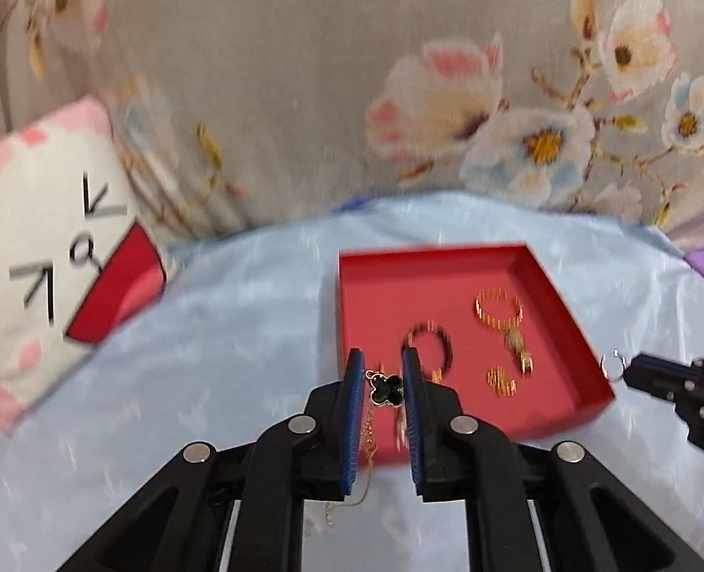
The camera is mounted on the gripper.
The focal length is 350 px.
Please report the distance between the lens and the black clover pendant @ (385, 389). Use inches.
approx. 4.8 in

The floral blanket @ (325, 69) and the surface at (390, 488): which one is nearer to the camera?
the surface at (390, 488)

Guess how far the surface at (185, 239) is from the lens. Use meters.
approx. 0.527 m

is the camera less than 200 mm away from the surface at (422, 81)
no

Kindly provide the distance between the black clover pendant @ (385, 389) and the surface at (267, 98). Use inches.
approx. 15.4 in

